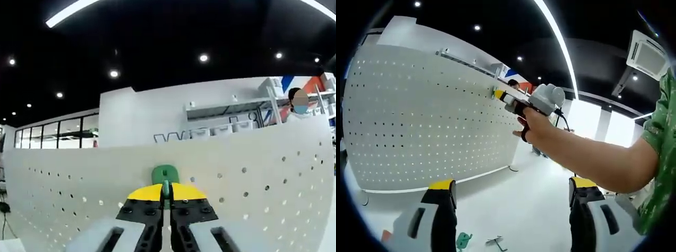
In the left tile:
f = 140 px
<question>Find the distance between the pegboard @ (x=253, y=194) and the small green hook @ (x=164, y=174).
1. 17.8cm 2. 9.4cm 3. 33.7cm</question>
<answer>2. 9.4cm</answer>
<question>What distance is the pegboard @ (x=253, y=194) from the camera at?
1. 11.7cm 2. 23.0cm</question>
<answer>1. 11.7cm</answer>
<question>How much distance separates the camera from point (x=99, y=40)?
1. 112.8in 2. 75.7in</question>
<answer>2. 75.7in</answer>
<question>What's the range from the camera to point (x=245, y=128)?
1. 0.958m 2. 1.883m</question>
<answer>2. 1.883m</answer>
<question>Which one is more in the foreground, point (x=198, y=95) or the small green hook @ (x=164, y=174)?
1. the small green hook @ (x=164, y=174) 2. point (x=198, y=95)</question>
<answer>1. the small green hook @ (x=164, y=174)</answer>
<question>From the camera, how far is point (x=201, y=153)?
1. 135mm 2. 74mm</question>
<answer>1. 135mm</answer>
